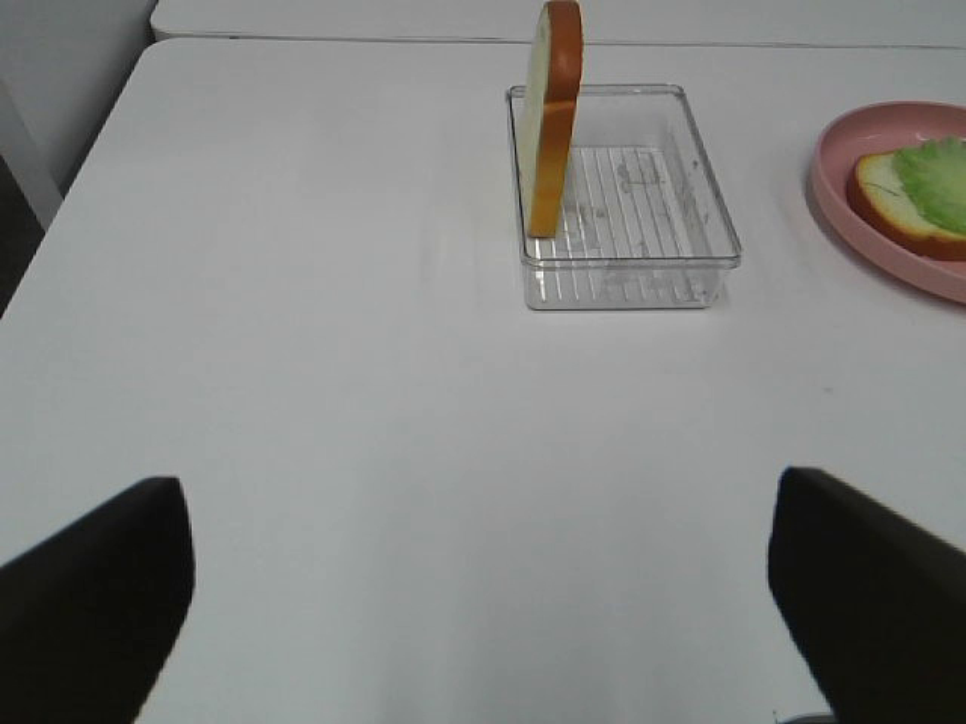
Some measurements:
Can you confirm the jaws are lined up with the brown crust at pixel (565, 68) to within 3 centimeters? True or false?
False.

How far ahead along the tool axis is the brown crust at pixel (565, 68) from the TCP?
0.362 meters.

